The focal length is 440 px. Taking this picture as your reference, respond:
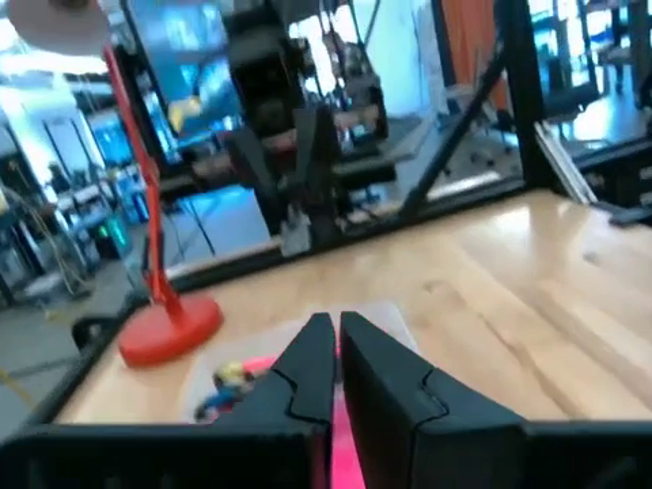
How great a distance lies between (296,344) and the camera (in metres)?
0.085

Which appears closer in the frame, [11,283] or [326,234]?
[326,234]

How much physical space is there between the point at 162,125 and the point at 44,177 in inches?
172.83

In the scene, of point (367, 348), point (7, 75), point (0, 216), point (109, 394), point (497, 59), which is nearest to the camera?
point (367, 348)

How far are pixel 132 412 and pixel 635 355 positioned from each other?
0.475 metres

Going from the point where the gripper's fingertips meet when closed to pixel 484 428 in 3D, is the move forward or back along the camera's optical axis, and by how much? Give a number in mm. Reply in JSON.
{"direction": "back", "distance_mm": 65}

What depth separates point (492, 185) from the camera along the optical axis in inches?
31.49

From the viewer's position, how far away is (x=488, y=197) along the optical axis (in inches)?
30.00

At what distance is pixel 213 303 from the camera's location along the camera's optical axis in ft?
2.070

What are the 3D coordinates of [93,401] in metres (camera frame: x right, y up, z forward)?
(-0.280, -0.189, 0.503)

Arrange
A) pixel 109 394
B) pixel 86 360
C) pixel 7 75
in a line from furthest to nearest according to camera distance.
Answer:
pixel 7 75 > pixel 86 360 > pixel 109 394

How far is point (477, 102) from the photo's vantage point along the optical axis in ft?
2.373

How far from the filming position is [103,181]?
4.816m

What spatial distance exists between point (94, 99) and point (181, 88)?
4424 millimetres

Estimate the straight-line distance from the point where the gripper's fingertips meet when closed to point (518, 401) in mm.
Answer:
292

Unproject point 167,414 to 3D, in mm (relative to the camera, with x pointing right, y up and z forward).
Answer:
(-165, -177, 442)

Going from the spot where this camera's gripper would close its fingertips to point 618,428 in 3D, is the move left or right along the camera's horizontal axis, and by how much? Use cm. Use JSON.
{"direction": "right", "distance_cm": 2.2}

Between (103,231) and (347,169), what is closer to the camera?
(347,169)

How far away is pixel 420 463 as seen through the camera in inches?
2.31

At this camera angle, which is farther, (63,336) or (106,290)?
(106,290)

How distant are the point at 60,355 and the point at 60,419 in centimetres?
287.7

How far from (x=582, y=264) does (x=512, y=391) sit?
0.225 meters

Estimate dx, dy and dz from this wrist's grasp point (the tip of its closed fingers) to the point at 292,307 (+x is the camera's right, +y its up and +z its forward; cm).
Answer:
(-4.8, -6.6, 49.3)

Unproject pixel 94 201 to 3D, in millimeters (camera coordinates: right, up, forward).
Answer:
(-2584, 479, 4699)

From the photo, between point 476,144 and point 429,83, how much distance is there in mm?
1312

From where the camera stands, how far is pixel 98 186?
4.758 m

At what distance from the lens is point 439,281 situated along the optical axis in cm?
55.8
